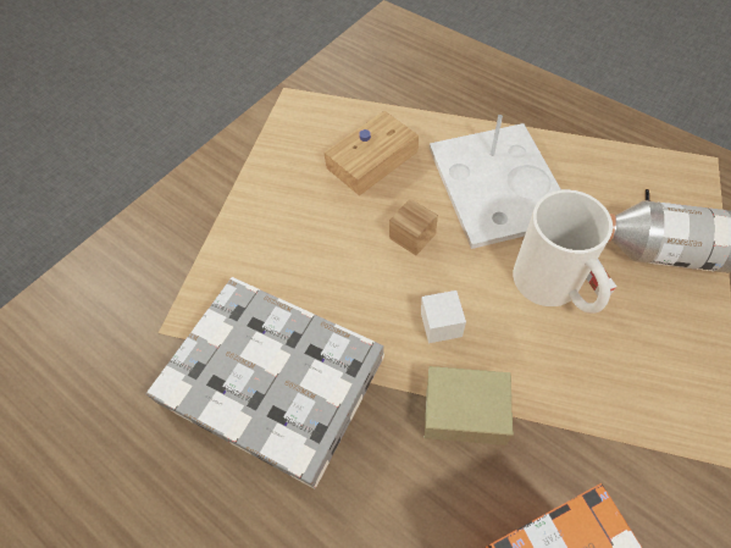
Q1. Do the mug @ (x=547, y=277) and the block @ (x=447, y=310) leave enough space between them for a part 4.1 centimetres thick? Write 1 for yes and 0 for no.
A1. 1

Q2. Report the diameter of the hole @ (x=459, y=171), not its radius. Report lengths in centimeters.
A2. 2.7 centimetres

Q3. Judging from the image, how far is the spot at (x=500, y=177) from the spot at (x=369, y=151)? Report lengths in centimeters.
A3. 16.3 centimetres

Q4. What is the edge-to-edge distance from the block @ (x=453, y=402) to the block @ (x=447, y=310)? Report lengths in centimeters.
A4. 3.9 centimetres

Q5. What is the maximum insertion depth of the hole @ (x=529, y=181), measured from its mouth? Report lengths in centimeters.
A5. 0.4 centimetres

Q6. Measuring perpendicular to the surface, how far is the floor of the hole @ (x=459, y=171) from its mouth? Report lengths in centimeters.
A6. 0.5 centimetres

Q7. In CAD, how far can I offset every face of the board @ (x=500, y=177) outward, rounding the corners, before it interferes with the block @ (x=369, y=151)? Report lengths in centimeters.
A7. 1.5 centimetres

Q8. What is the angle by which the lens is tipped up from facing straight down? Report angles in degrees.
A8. 30°

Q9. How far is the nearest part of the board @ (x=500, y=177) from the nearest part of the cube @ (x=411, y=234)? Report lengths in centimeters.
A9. 3.2 centimetres

